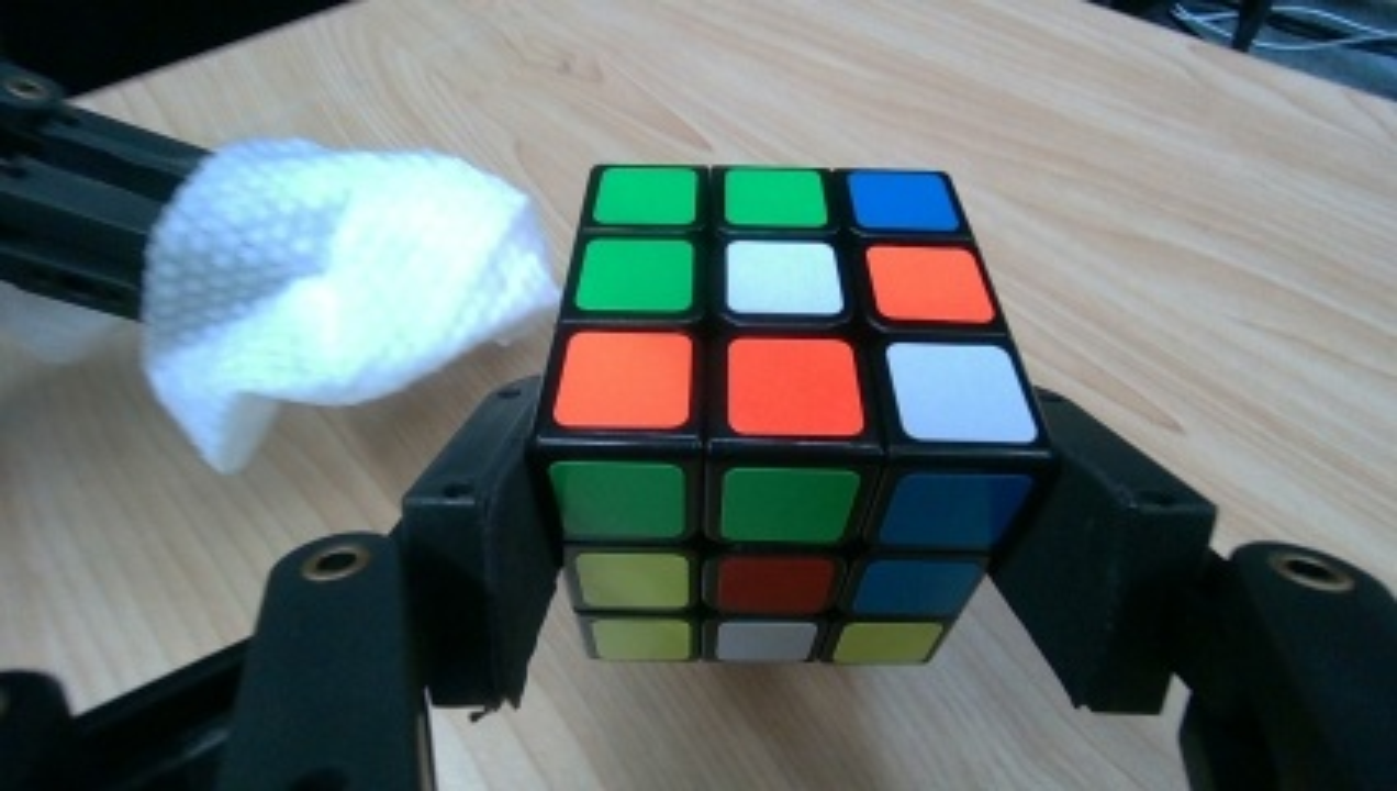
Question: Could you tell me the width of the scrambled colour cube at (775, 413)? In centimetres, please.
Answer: Probably around 5.0cm.

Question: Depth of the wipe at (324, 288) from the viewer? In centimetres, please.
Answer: 12.4cm from the camera.

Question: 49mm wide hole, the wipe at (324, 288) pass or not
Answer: No.

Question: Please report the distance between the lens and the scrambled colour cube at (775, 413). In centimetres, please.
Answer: It's about 7.0cm away.

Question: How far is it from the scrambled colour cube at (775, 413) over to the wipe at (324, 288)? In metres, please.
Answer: Looks like 0.093m.

